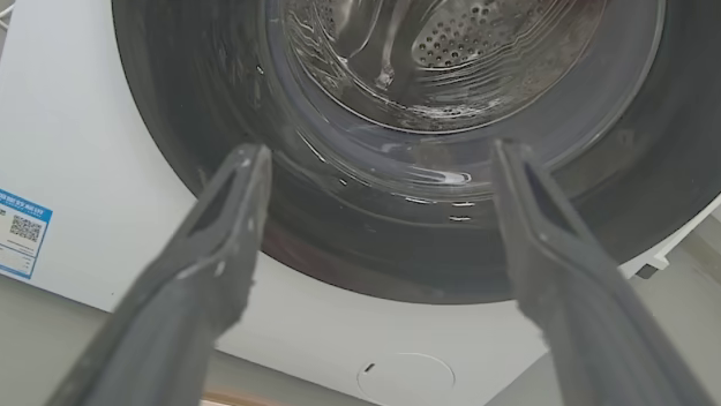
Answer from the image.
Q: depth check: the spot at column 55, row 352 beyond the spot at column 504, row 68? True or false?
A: True
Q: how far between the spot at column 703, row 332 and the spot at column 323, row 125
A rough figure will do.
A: Roughly 1.29 m
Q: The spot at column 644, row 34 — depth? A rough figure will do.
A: Roughly 0.42 m
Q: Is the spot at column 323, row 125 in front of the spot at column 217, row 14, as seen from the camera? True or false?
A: False
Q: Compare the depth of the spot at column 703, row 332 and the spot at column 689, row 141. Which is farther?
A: The spot at column 703, row 332
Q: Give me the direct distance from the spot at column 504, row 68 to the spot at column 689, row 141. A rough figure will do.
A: Roughly 0.16 m
